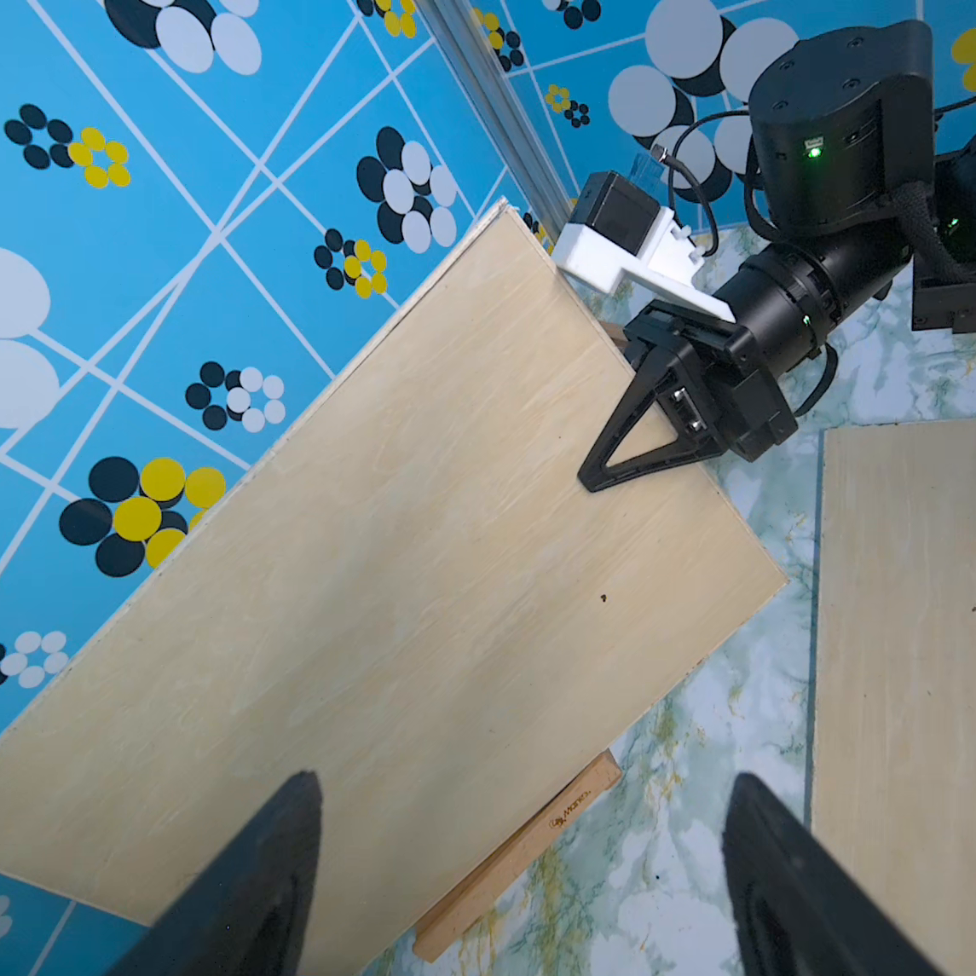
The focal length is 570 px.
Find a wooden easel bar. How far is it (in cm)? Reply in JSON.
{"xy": [517, 855], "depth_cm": 44.6}
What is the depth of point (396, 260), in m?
0.626
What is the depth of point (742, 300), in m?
0.297
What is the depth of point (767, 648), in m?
0.438
